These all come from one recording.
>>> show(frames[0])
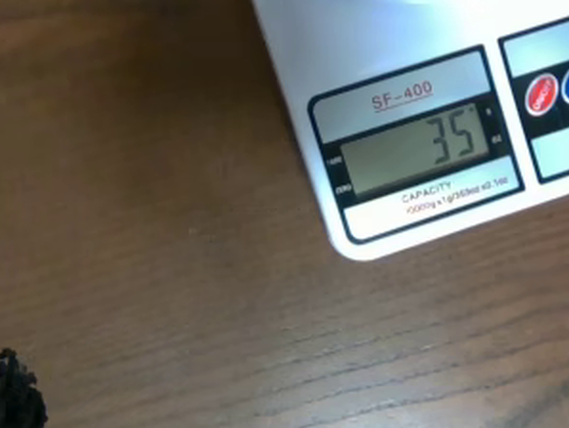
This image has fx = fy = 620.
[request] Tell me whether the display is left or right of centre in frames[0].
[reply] right
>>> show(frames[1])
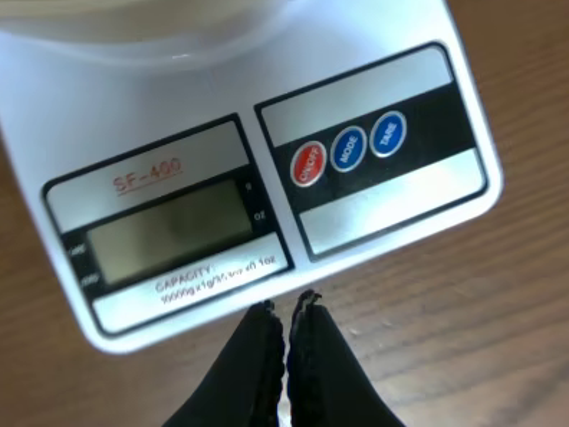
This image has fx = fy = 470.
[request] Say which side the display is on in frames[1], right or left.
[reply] left
